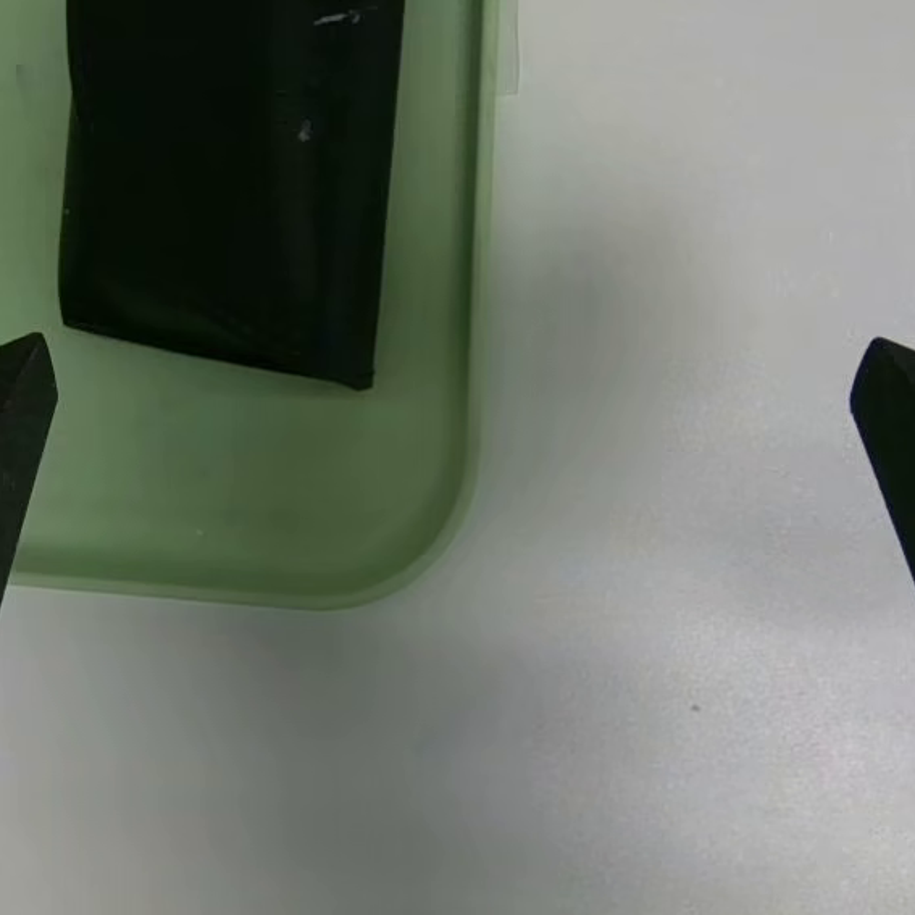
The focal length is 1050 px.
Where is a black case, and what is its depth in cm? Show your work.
Location: (229, 91)
Edges: (71, 87), (396, 112)
Apparent size = √((396 − 71)² + (112 − 87)²) = 326 px
Real size ≈ 6.4 cm
Depth = focal length × real size ÷ apparent size = 1050 × 6.4 ÷ 326 = 20.6 cm
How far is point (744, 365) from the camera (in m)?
0.216
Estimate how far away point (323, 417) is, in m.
0.231
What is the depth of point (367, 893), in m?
0.238
